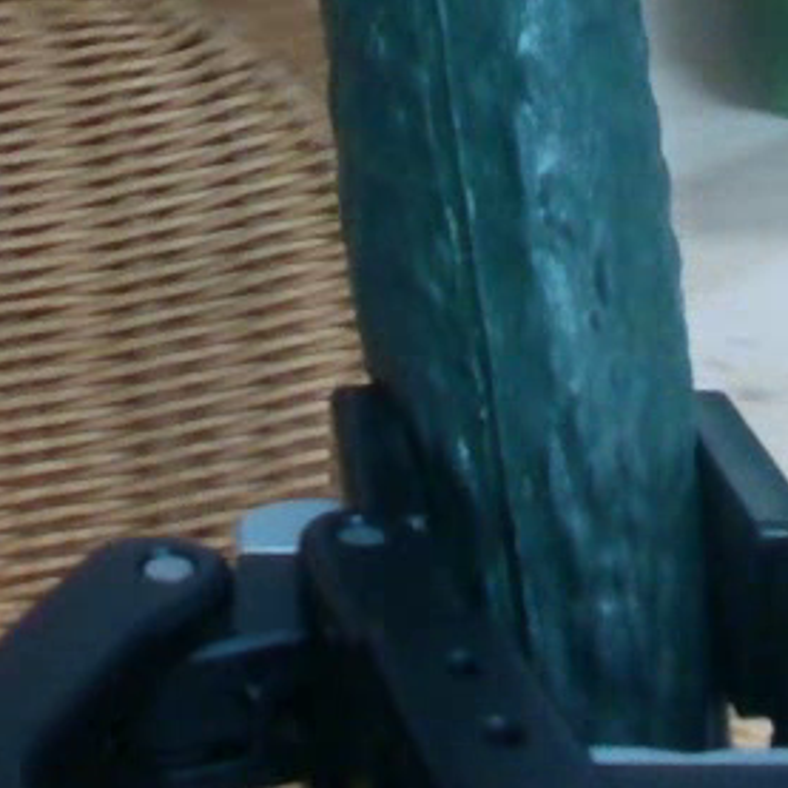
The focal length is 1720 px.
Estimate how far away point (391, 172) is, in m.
0.159
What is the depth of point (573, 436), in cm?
14.9
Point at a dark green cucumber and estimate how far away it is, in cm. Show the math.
Location: (504, 174)
Endpoints: (336, 140), (653, 102)
Apparent size = sqrt((653 - 336)^2 + (140 - 102)^2) = 319 px
Physical size ≈ 3.0 cm
Distance = focal length * physical size / apparent size = 1720 * 3.0 / 319 = 16.2 cm
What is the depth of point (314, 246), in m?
0.372
